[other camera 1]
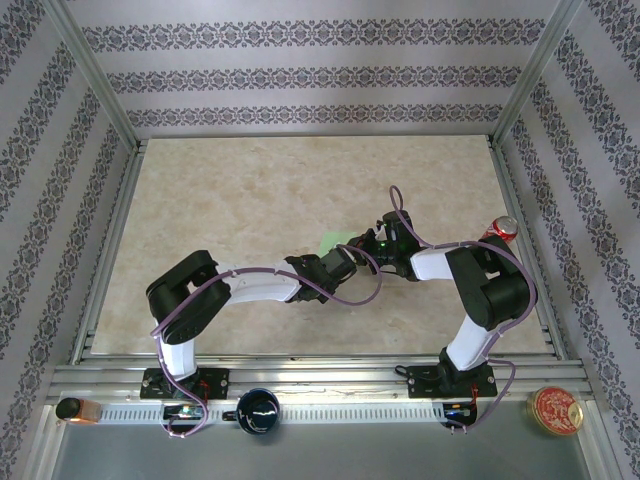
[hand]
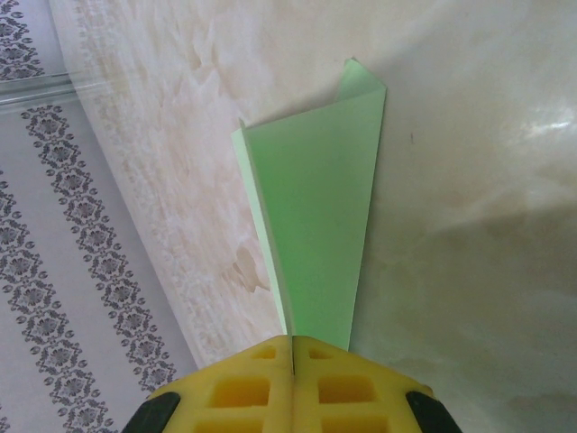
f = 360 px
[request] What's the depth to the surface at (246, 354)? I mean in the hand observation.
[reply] roughly 3.1 inches
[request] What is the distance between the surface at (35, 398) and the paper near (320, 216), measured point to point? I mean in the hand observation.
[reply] roughly 29.2 inches
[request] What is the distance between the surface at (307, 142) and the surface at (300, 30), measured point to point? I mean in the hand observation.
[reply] roughly 1.1 inches
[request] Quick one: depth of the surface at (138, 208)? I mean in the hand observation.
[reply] roughly 20.3 inches
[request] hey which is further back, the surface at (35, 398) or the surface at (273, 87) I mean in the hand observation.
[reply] the surface at (35, 398)
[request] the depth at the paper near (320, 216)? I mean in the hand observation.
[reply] roughly 4.0 inches
